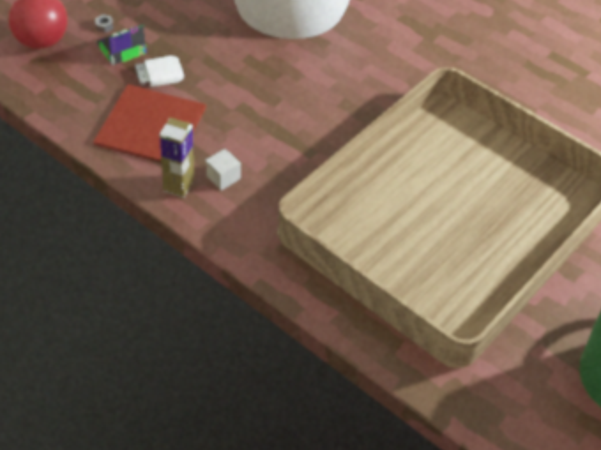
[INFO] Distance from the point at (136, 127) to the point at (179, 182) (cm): 11
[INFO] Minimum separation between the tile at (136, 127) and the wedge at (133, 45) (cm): 4
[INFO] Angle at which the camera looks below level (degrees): 52
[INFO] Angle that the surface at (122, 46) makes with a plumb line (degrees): 0
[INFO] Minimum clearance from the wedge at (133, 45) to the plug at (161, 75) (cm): 2
